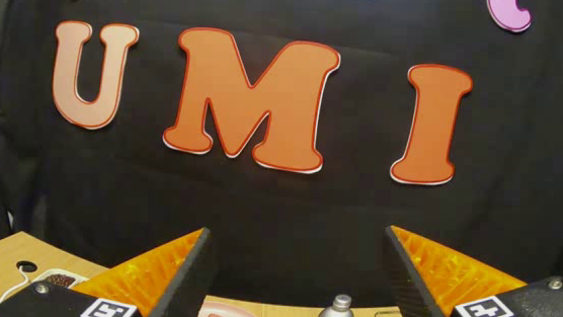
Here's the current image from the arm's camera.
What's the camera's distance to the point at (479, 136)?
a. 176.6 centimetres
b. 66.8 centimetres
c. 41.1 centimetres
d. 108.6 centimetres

b. 66.8 centimetres

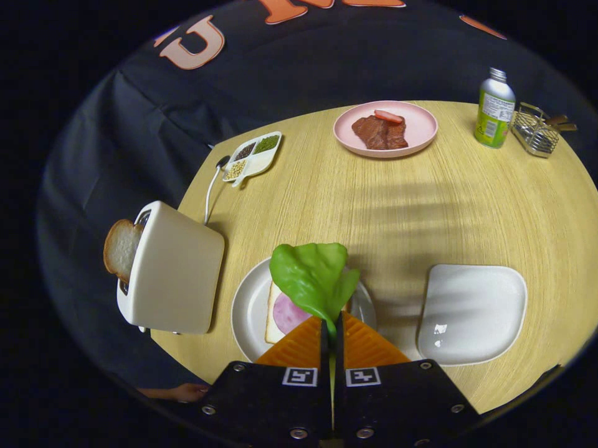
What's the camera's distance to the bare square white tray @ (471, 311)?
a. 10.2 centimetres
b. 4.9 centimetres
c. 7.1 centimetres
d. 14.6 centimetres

d. 14.6 centimetres

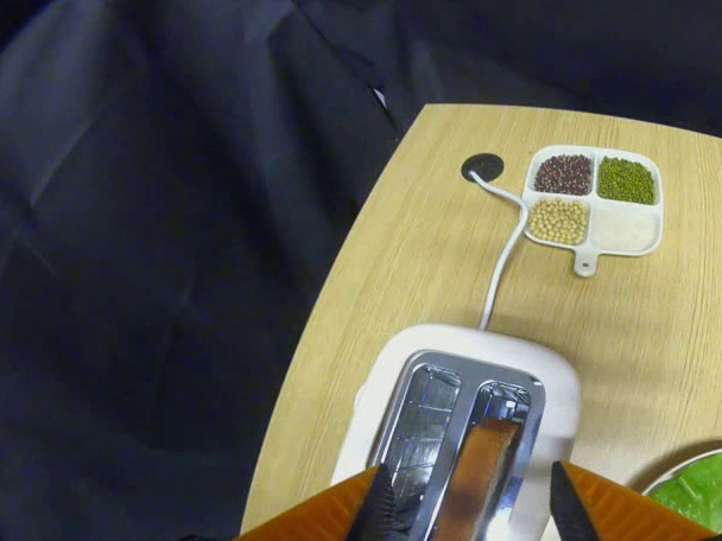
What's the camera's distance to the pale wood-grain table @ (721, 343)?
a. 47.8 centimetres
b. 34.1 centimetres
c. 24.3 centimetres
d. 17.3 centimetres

c. 24.3 centimetres

